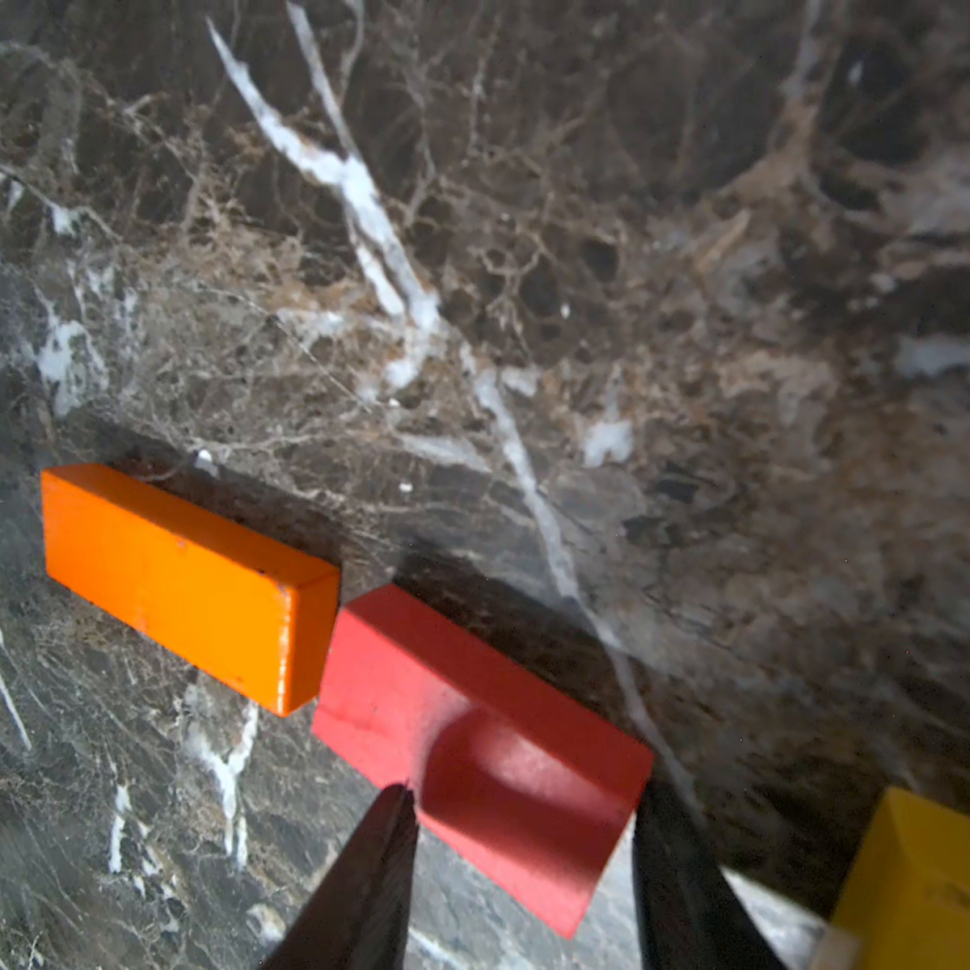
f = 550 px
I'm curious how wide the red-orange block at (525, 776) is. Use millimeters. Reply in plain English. The width across the red-orange block at (525, 776) works out to 32 mm.
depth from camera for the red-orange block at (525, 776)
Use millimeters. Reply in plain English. The estimated depth of the red-orange block at (525, 776) from the camera is 89 mm.
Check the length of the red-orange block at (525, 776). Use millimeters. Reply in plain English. Physically, the red-orange block at (525, 776) is about 58 mm in length.
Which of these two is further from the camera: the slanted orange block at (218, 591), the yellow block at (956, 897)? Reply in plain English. Measured from the camera, the farther of the slanted orange block at (218, 591) and the yellow block at (956, 897) is the slanted orange block.
